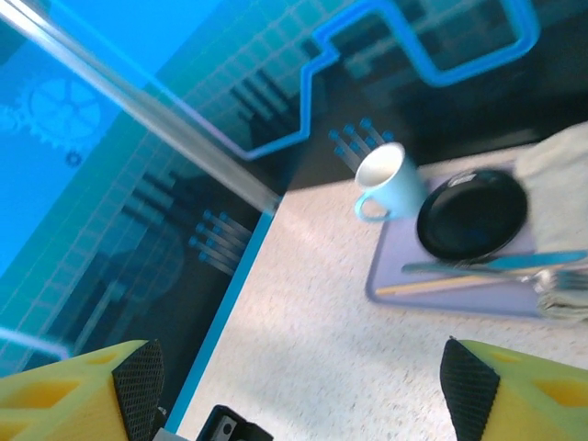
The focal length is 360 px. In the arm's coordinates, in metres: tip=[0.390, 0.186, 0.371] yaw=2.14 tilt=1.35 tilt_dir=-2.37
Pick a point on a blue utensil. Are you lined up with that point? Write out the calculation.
Blue utensil: pixel (496, 265)
Going straight down, the gripper lands: below the image
Offset right in the image ≈ 0.015 m
Offset up in the image ≈ 0.235 m
Image right, in the arm's axes = (cos(yaw), sin(yaw)) = (cos(2.14), sin(2.14)) = (-0.539, 0.842)
Image up, in the arm's axes = (-sin(yaw), cos(yaw)) = (-0.842, -0.539)
Move = offset right × image right + offset up × image up = 0.015 × (-0.539, 0.842) + 0.235 × (-0.842, -0.539) = (-0.206, -0.114) m
Goal = tip + move = (0.390, 0.186) + (-0.206, -0.114) = (0.184, 0.072) m
Distance to move = √((-0.206)² + (-0.114)²) = 0.235 m
Lined up (within 0.02 m)? 0.235 ≥ 0.02, so no
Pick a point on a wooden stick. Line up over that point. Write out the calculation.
Wooden stick: pixel (441, 285)
Going straight down, the gripper lands: below the image
Offset right in the image ≈ -0.056 m
Offset up in the image ≈ 0.243 m
Image right, in the arm's axes = (cos(yaw), sin(yaw)) = (cos(2.14), sin(2.14)) = (-0.539, 0.842)
Image up, in the arm's axes = (-sin(yaw), cos(yaw)) = (-0.842, -0.539)
Move = offset right × image right + offset up × image up = -0.056 × (-0.539, 0.842) + 0.243 × (-0.842, -0.539) = (-0.174, -0.178) m
Goal = tip + move = (0.390, 0.186) + (-0.174, -0.178) = (0.216, 0.008) m
Distance to move = √((-0.174)² + (-0.178)²) = 0.249 m
Lined up to begin with (within 0.02 m)? 0.249 ≥ 0.02, so no
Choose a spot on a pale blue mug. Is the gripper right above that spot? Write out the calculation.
Pale blue mug: pixel (390, 181)
Going straight down, the gripper lands: below the image
Offset right in the image ≈ -0.047 m
Offset up in the image ≈ 0.367 m
Image right, in the arm's axes = (cos(yaw), sin(yaw)) = (cos(2.14), sin(2.14)) = (-0.539, 0.842)
Image up, in the arm's axes = (-sin(yaw), cos(yaw)) = (-0.842, -0.539)
Move = offset right × image right + offset up × image up = -0.047 × (-0.539, 0.842) + 0.367 × (-0.842, -0.539) = (-0.284, -0.237) m
Goal = tip + move = (0.390, 0.186) + (-0.284, -0.237) = (0.106, -0.051) m
Distance to move = √((-0.284)² + (-0.237)²) = 0.370 m
Lined up (within 0.02 m)? 0.370 ≥ 0.02, so no
